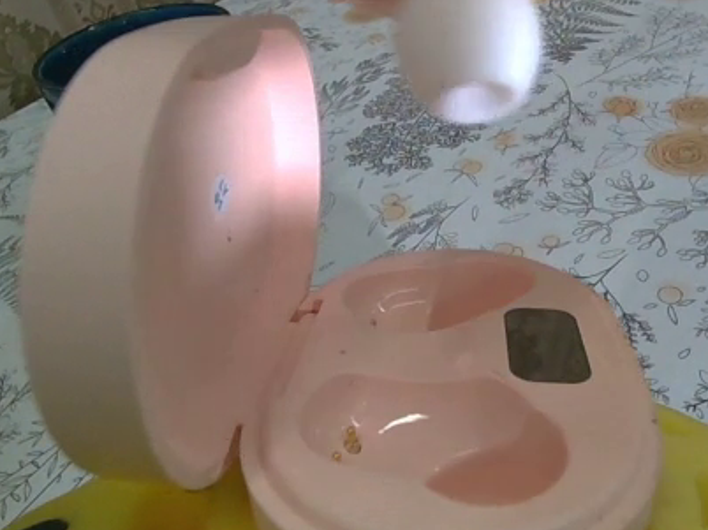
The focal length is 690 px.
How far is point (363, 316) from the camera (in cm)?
8.5
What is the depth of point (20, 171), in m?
0.408
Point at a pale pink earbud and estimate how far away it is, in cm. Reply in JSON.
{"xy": [458, 0], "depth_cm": 4.9}
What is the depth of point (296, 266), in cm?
9.4
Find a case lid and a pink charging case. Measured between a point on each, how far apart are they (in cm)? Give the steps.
Case lid: at (215, 120), depth ≈ 7.6 cm
Pink charging case: at (434, 419), depth ≈ 6.3 cm
Offset in the image plane ≈ 3.8 cm
Depth offset = 7.6 - 6.3 = 1.3 cm
Distance = √(offset in the image plane² + depth offset²) = √(3.8² + 1.3²) = 4.0 cm
